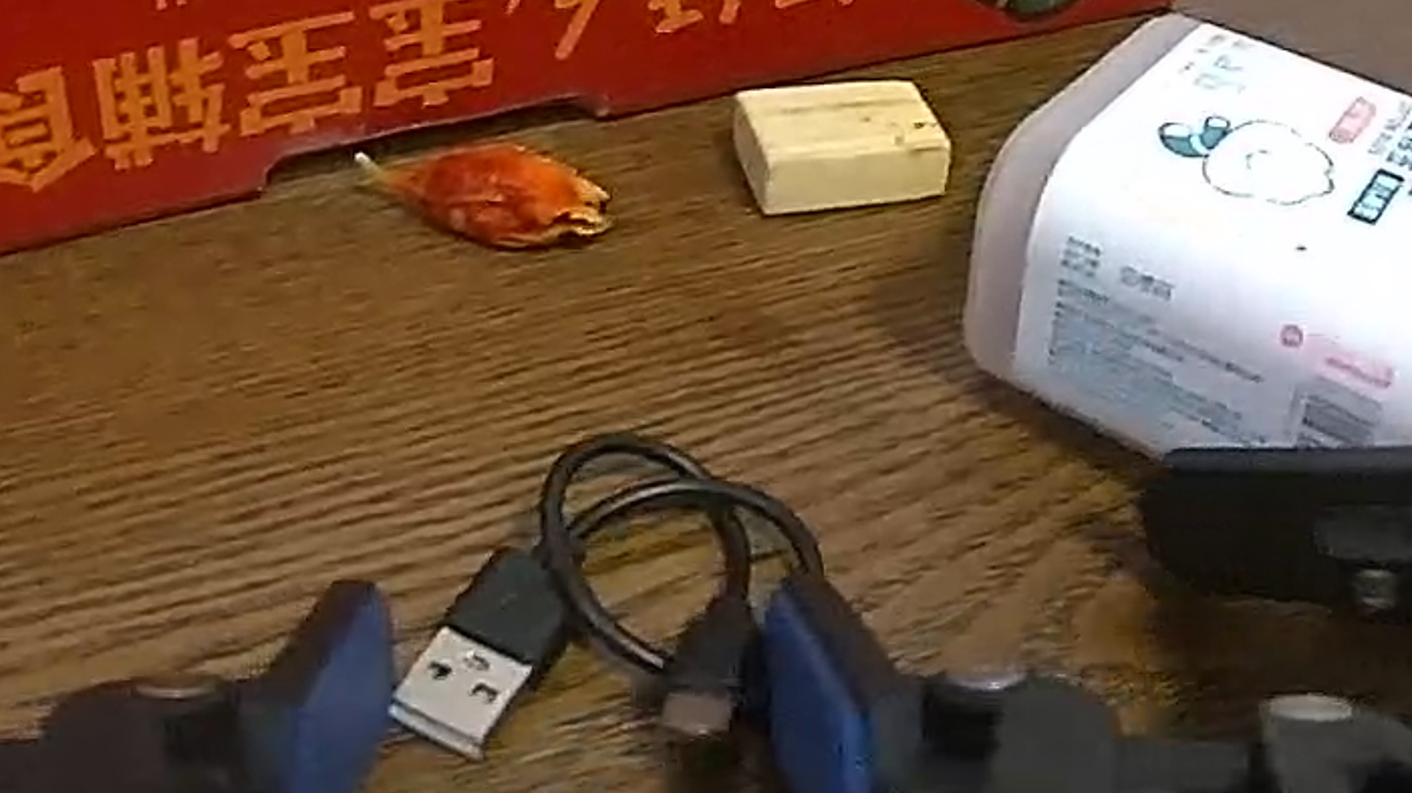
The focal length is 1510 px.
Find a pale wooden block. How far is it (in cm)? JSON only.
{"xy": [842, 147], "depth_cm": 23.7}
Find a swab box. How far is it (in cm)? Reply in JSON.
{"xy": [1265, 254], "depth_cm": 16.5}
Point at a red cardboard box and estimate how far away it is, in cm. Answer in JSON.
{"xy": [399, 33], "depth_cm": 23.5}
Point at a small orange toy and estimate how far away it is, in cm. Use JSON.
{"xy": [500, 194], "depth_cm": 23.0}
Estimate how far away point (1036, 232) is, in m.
0.185
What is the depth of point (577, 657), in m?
0.173
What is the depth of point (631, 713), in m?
0.167
